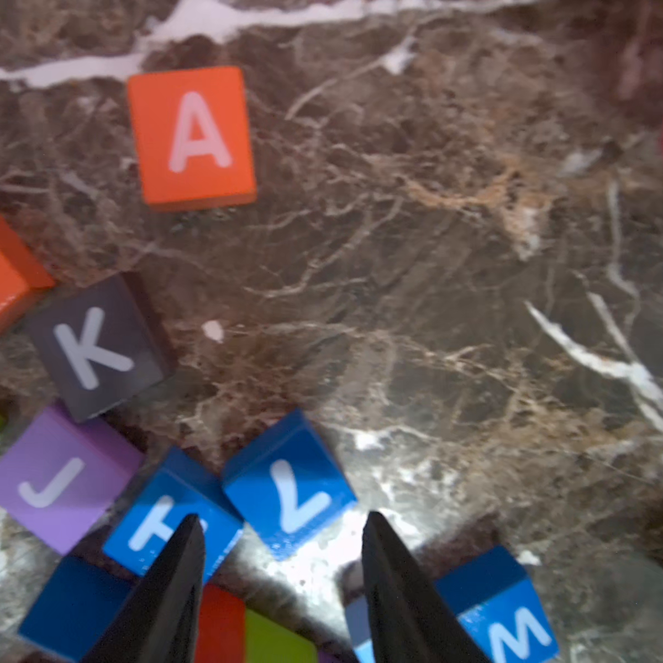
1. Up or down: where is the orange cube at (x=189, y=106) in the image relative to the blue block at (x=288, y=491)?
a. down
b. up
b. up
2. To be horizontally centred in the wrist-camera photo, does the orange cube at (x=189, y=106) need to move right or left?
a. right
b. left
a. right
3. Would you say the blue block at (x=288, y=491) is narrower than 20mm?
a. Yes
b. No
b. No
